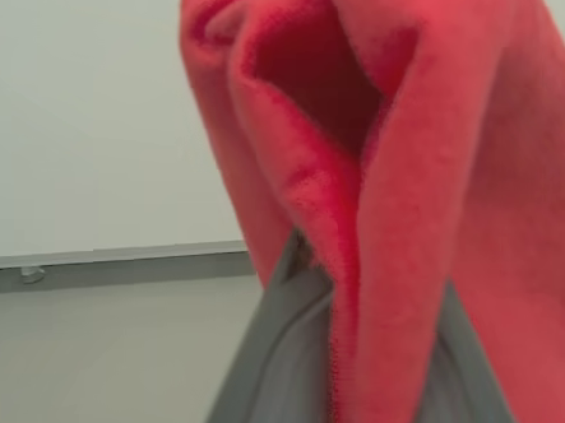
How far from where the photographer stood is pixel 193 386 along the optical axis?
2.817 feet

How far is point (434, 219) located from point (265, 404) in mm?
27

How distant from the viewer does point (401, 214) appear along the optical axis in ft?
0.23

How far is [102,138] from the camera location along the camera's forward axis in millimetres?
928

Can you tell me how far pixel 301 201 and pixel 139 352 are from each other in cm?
89.0

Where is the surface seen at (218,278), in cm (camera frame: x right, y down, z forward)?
(-10.2, 10.7, 105.9)

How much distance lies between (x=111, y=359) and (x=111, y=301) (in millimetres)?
135

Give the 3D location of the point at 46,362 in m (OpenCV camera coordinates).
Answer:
(-0.326, 0.208, 0.930)

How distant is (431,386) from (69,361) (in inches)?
36.57

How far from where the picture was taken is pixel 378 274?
0.07 meters

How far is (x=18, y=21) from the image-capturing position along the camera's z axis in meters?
0.84

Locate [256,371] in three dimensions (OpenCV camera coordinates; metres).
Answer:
(-0.003, 0.017, 0.071)

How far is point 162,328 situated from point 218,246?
147 millimetres

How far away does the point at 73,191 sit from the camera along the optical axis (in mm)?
972

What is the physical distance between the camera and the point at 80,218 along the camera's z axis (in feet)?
3.26

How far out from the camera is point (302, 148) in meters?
0.09

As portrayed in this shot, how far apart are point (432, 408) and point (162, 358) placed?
2.897 feet

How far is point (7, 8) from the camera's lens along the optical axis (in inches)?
32.91
